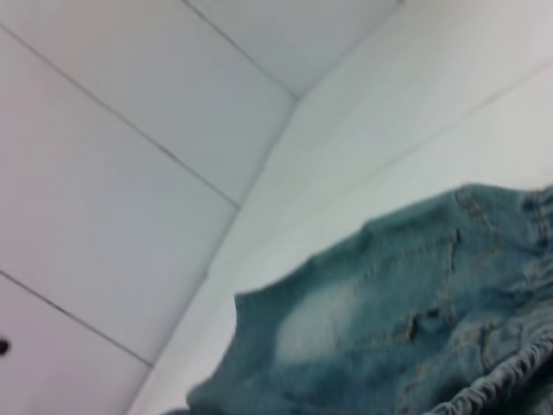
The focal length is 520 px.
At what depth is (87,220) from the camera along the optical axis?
100.0 cm

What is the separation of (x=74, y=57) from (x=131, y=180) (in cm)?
28.0

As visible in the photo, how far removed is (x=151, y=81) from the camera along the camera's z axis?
116.7 centimetres

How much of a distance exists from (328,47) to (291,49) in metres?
0.095

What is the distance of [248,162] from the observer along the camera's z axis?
4.080 ft

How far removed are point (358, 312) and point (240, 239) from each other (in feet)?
1.936

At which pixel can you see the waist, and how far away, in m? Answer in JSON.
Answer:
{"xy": [510, 380], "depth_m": 0.251}

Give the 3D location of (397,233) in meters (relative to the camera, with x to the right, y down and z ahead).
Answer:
(0.102, 0.021, 0.457)

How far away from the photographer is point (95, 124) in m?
1.066

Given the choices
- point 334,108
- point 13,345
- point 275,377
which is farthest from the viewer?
point 334,108

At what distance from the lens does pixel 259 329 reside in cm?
63.3

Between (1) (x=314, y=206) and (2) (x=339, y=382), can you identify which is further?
(1) (x=314, y=206)

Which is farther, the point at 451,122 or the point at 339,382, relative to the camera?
the point at 451,122

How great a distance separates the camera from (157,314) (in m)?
1.021

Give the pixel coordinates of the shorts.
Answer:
(389,328)

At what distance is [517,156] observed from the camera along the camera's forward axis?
0.425 meters

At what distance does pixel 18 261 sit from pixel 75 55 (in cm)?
44.4

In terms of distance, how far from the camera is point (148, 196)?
3.543 feet

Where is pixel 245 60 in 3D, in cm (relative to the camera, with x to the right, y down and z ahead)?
(-8.9, -37.9, 133.6)
